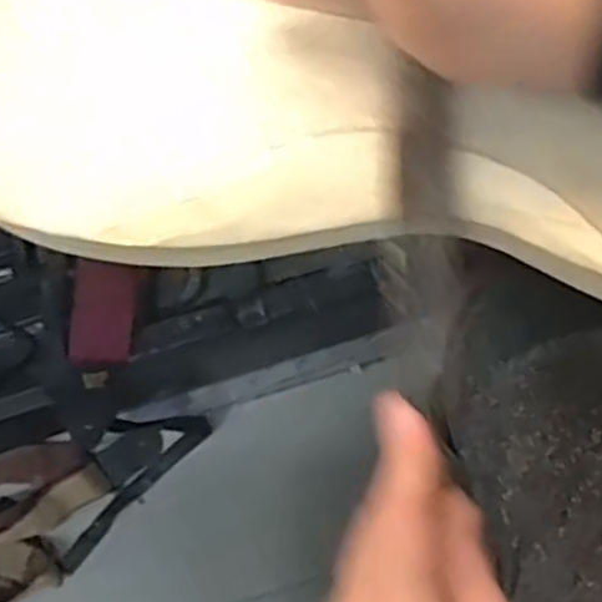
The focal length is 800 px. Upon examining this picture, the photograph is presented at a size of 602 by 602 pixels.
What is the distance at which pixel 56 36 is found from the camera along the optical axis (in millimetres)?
400

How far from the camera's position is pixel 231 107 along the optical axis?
0.380 meters

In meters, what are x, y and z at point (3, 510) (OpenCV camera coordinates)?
(-0.381, 0.274, 1.127)

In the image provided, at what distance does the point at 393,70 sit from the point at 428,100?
0.022 m

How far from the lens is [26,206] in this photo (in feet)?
1.236

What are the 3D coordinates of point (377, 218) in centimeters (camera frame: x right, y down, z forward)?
(3.5, -3.7, 35.7)

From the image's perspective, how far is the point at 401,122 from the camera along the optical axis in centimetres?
35.7

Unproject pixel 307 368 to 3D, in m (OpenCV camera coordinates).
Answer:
(0.013, 0.094, 1.133)

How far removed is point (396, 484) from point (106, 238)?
0.166m

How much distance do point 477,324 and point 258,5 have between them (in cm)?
28.8

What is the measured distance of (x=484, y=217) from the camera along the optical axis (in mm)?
354

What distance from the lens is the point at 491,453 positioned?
570 mm

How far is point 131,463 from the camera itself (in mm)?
1136

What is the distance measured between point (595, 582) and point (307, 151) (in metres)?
0.327

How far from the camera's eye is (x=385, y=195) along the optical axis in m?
0.357

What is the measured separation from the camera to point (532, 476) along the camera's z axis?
21.20 inches

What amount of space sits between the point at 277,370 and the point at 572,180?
2.717ft

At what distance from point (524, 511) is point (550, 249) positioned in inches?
10.37
